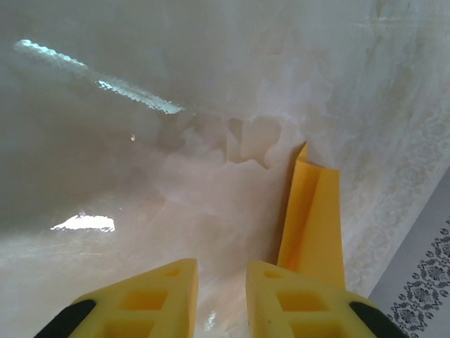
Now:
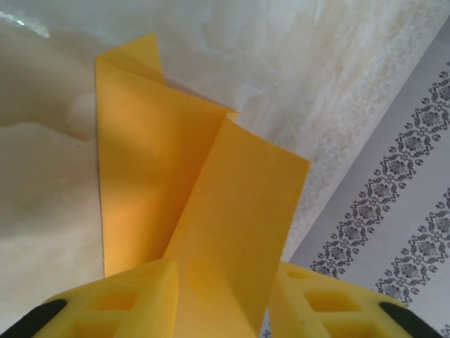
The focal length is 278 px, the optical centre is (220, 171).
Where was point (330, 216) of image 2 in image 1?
[408, 254]
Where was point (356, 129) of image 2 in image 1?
[430, 163]
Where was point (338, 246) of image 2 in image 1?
[422, 287]
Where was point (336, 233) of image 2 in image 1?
[418, 272]
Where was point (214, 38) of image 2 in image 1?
[330, 108]
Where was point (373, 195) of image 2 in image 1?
out of view
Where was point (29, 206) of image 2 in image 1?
[239, 205]
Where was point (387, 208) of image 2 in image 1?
out of view
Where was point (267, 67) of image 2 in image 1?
[358, 120]
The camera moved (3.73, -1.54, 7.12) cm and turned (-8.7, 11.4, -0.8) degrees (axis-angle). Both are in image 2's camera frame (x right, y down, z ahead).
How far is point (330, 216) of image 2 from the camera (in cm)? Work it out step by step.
Match in image 1: (408, 254)
Lens distortion: small
Corrected for the turn = (408, 254) rotated by (8.7, -11.4, 0.8) degrees = (331, 206)
Shift in y = 206 - 216 = -10 px
Pixels from centre = 206 - 171 = 35 px
Depth = (focal length * move down - pixels from centre * move ahead) / shift = (278 * (-1.54) - 35 * 7.12) / (-10) = (-428.12 - 249.2) / (-10) = -677.32 / (-10) = 67.7 cm
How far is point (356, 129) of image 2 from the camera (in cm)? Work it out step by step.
Match in image 1: (430, 163)
Lens distortion: small
Corrected for the turn = (430, 163) rotated by (8.7, -11.4, 0.8) degrees = (356, 126)
Shift in y = 126 - 129 = -3 px, too small to triangulate
Depth by eye ~ 40.5 cm
